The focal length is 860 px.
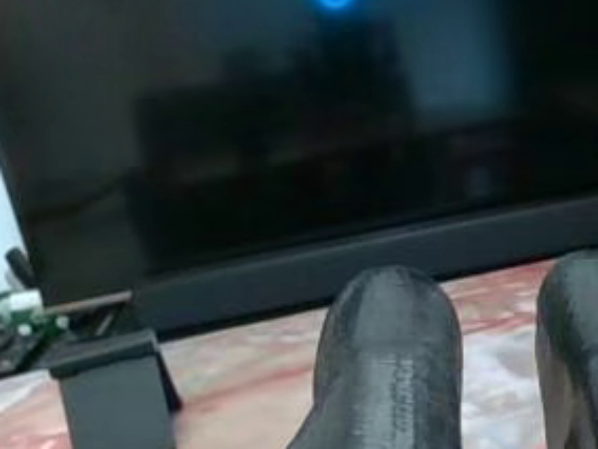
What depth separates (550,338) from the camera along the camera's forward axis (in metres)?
0.089

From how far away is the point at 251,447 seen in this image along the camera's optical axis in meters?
0.575

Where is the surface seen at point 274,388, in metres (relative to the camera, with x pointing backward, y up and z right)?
(-0.666, -0.128, -0.017)

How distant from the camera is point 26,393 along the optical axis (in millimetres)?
806

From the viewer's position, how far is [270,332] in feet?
2.642

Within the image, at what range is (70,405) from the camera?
599 mm

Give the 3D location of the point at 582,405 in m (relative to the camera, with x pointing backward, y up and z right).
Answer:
(-0.071, -0.016, 0.025)

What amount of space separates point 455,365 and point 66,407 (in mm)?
552

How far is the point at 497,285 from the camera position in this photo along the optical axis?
78.1 centimetres

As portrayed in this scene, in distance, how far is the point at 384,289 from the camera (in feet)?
0.326

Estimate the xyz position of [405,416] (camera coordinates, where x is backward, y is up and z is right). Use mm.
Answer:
(-70, -16, 9)

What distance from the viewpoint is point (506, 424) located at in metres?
0.507

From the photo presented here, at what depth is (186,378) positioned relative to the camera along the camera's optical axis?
0.738 m
